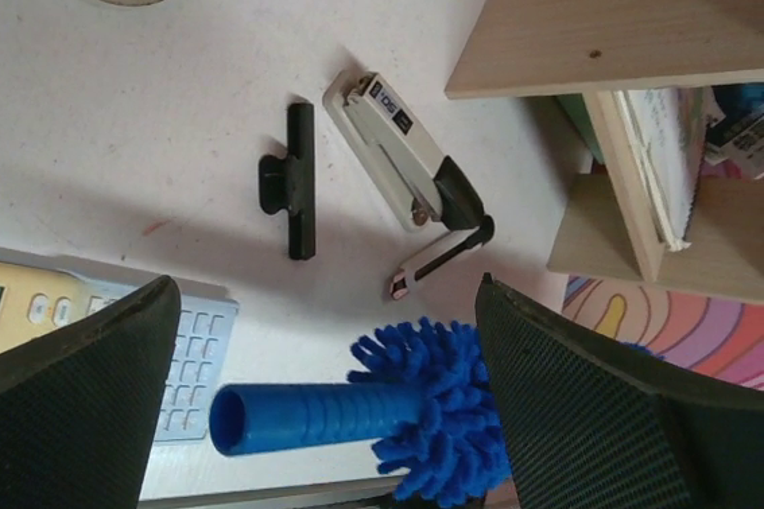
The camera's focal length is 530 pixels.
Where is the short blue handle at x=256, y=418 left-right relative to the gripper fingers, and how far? 2.4 centimeters left or so.
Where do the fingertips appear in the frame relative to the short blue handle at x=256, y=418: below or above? In the frame, the fingertips are above the short blue handle at x=256, y=418.
